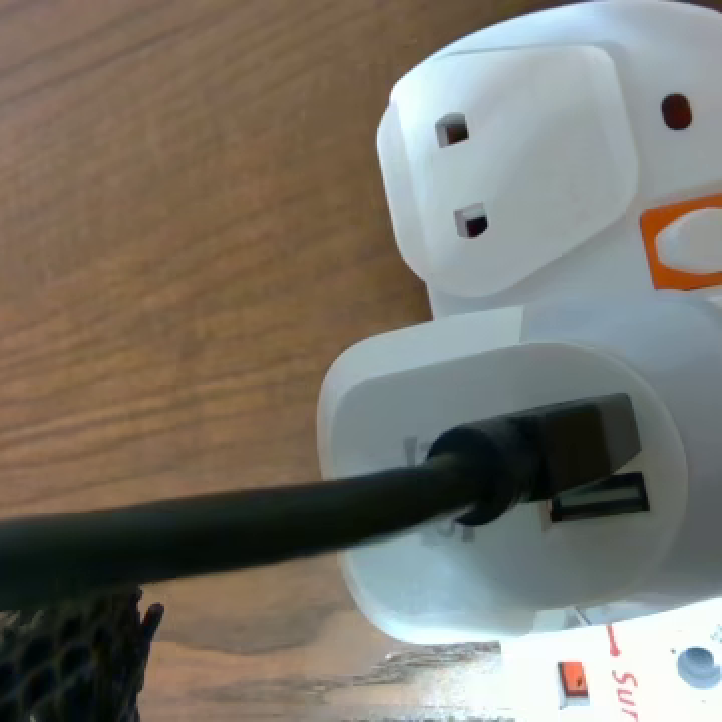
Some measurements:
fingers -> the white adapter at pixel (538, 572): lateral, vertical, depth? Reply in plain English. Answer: 0.015 metres right, 0.008 metres up and 0.003 metres back to reach the white adapter at pixel (538, 572).
